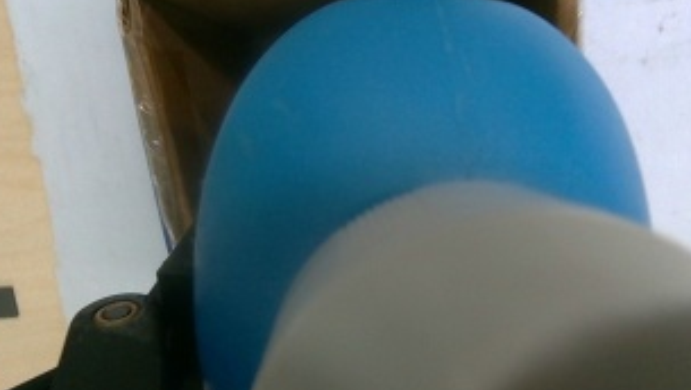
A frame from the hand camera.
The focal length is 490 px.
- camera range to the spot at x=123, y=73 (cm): 27.5
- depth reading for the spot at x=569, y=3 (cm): 10.3
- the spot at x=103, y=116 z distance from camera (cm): 28.0
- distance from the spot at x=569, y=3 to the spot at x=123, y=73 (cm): 24.5
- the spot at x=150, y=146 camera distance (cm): 11.4
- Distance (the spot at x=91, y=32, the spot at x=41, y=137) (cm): 6.9
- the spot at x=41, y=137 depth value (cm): 28.4
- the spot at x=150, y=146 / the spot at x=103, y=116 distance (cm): 19.4
